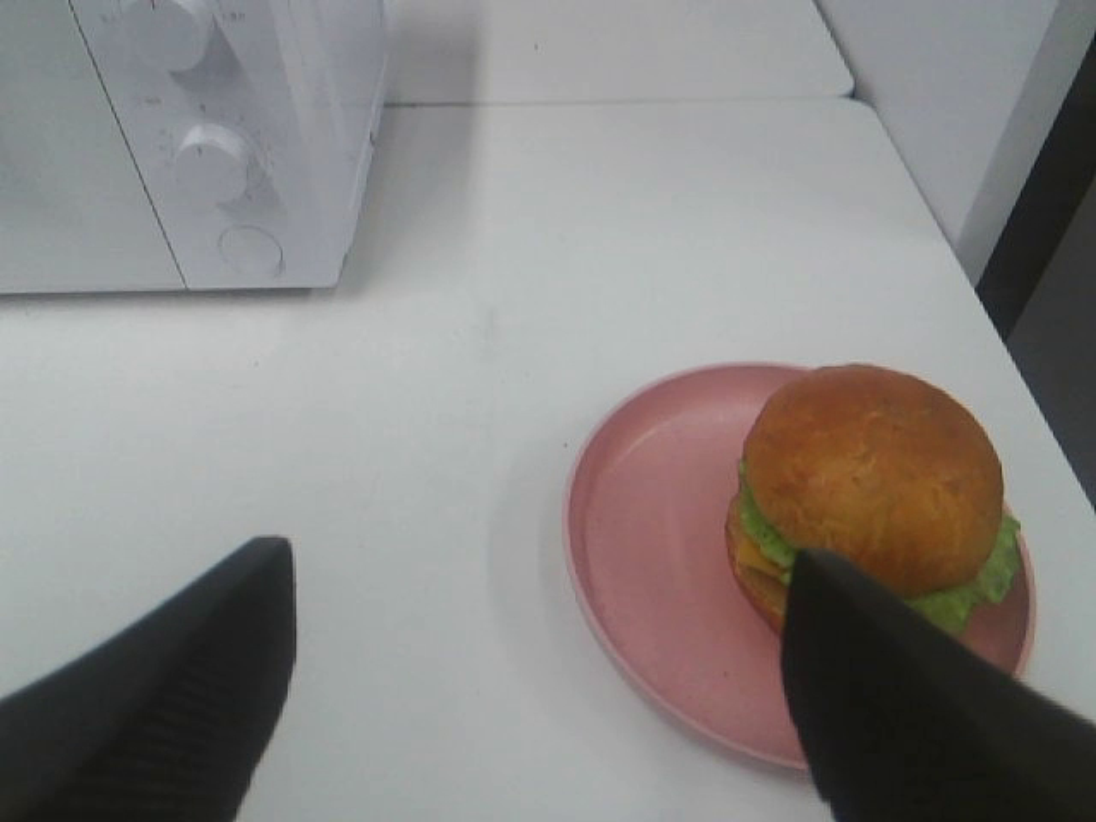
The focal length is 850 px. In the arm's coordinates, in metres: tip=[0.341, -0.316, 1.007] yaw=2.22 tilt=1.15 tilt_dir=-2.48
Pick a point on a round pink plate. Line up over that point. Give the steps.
Round pink plate: at (660, 548)
Spot straight below the gripper: below the picture
Offset right in the picture ≈ 0.057 m
Offset up in the picture ≈ 0.169 m
Picture right, in the arm's axes = (cos(yaw), sin(yaw)) = (cos(2.22), sin(2.22)) = (-0.605, 0.797)
Picture up, in the arm's axes = (-sin(yaw), cos(yaw)) = (-0.797, -0.605)
Move = offset right · picture right + offset up · picture up = 0.057 · (-0.605, 0.797) + 0.169 · (-0.797, -0.605) = (-0.169, -0.057) m
Goal = tip + move = (0.341, -0.316) + (-0.169, -0.057) = (0.172, -0.373) m
Distance to move = √((-0.169)² + (-0.057)²) = 0.178 m
Lined up before the move (within 0.02 m)? 0.178 ≥ 0.02, so no
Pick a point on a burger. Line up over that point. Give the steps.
Burger: at (875, 483)
Spot straight below the gripper: below the picture
Offset right in the picture ≈ 0.120 m
Offset up in the picture ≈ 0.129 m
Picture right, in the arm's axes = (cos(yaw), sin(yaw)) = (cos(2.22), sin(2.22)) = (-0.605, 0.797)
Picture up, in the arm's axes = (-sin(yaw), cos(yaw)) = (-0.797, -0.605)
Move = offset right · picture right + offset up · picture up = 0.120 · (-0.605, 0.797) + 0.129 · (-0.797, -0.605) = (-0.175, 0.018) m
Goal = tip + move = (0.341, -0.316) + (-0.175, 0.018) = (0.166, -0.298) m
Distance to move = √((-0.175)² + 0.018²) = 0.176 m
Lined up before the move (within 0.02 m)? 0.176 ≥ 0.02, so no
